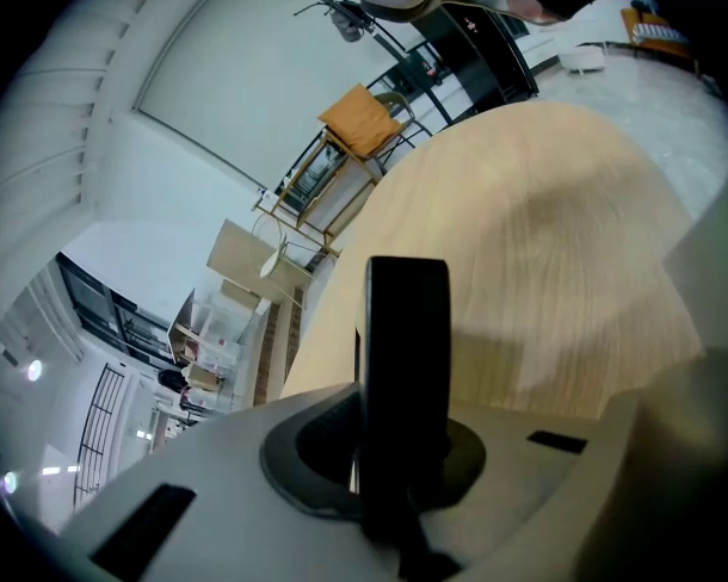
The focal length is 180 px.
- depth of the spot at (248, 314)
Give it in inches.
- 46.0 inches
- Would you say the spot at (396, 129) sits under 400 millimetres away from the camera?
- Nope
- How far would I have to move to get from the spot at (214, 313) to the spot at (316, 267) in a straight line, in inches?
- 30.5 inches
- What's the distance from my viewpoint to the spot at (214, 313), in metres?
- 1.004 metres
